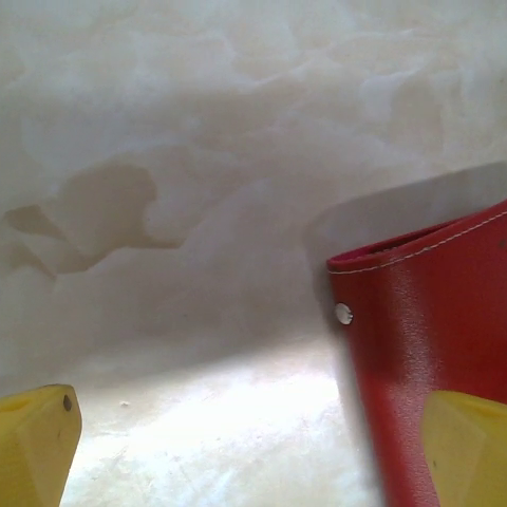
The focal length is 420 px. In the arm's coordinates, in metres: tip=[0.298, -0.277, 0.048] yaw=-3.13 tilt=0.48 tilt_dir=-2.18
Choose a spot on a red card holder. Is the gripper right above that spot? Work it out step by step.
Red card holder: at (452, 305)
Going straight down, the gripper lands at: (218, 361)
Gap right in the picture ≈ 0.067 m
Gap up in the picture ≈ 0.017 m
Picture right, in the arm's axes = (cos(yaw), sin(yaw)) = (cos(-3.13), sin(-3.13)) = (-1.000, -0.012)
Picture up, in the arm's axes = (-sin(yaw), cos(yaw)) = (0.012, -1.000)
Move = gap right * picture right + gap up * picture up = 0.067 * (-1.000, -0.012) + 0.017 * (0.012, -1.000) = (-0.067, -0.018) m
New position = tip + move = (0.298, -0.277) + (-0.067, -0.018) = (0.231, -0.295) m
Length of the move = sqrt((-0.067)^2 + (-0.018)^2) = 0.069 m
Lined up (within 0.02 m)? 0.069 >= 0.02, so no
